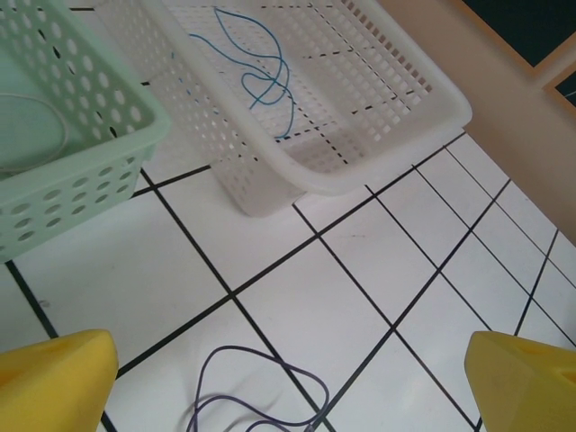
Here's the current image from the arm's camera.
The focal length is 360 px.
> Which way, right or left, should the white basket @ 379,107 be shifted to be centred horizontally in the image?
left
> Is the teal basket @ 55,63 within 0.13 metres of the gripper's fingertips, taking the shortest straight path? Reply YES or NO.
NO
> To end up at the white basket @ 379,107, does the teal basket @ 55,63 have to move farther from the camera or closer to it?
farther
